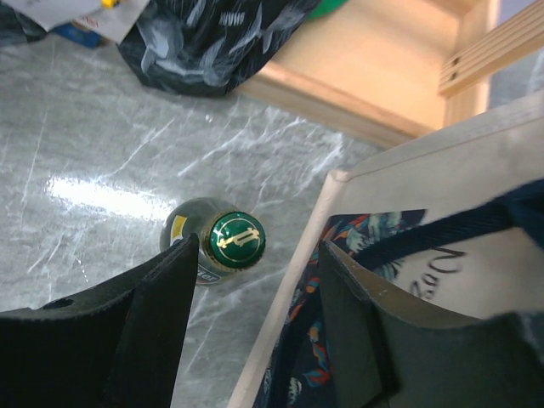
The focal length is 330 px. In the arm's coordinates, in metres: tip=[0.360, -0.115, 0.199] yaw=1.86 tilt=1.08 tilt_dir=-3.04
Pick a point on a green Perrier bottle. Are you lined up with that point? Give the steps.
Green Perrier bottle: pixel (231, 235)
Where the gripper would land if lowered vertically: (257, 245)
Error right in the picture ≈ -0.012 m
Error up in the picture ≈ 0.004 m
Picture right, in the arm's axes = (cos(yaw), sin(yaw)) = (cos(1.86), sin(1.86)) = (-0.285, 0.958)
Picture up, in the arm's axes = (-sin(yaw), cos(yaw)) = (-0.958, -0.285)
Move = error right × picture right + error up × picture up = -0.012 × (-0.285, 0.958) + 0.004 × (-0.958, -0.285) = (0.000, -0.013) m
New position = tip + move = (0.360, -0.115) + (0.000, -0.013) = (0.360, -0.128) m
Distance to move = √(0.000² + (-0.013)²) = 0.013 m
Lined up (within 0.02 m)? 0.013 < 0.02, so yes
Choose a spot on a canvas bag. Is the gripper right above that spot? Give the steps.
Canvas bag: pixel (452, 170)
Where the gripper would land if lowered vertically: (257, 245)
Error right in the picture ≈ 0.124 m
Error up in the picture ≈ 0.049 m
Picture right, in the arm's axes = (cos(yaw), sin(yaw)) = (cos(1.86), sin(1.86)) = (-0.285, 0.958)
Picture up, in the arm's axes = (-sin(yaw), cos(yaw)) = (-0.958, -0.285)
Move = error right × picture right + error up × picture up = 0.124 × (-0.285, 0.958) + 0.049 × (-0.958, -0.285) = (-0.082, 0.105) m
New position = tip + move = (0.360, -0.115) + (-0.082, 0.105) = (0.278, -0.010) m
Distance to move = √((-0.082)² + 0.105²) = 0.133 m
Lined up (within 0.02 m)? 0.133 ≥ 0.02, so no
